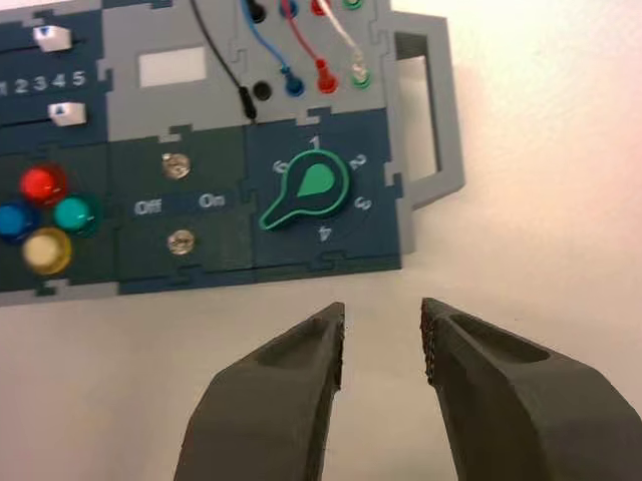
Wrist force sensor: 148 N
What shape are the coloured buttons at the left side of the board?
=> Round
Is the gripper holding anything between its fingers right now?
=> No, there is nothing between the gripper's fingers.
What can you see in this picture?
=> I can see a grey and dark activity board with a handle, coloured buttons, white sliders, a green dial and plugged-in wires, along with two dark gripper fingers on a pale surface.
Under 0.1 m from the camera, the green knob at (311, 189)?
=> No.
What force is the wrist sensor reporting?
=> 148 N
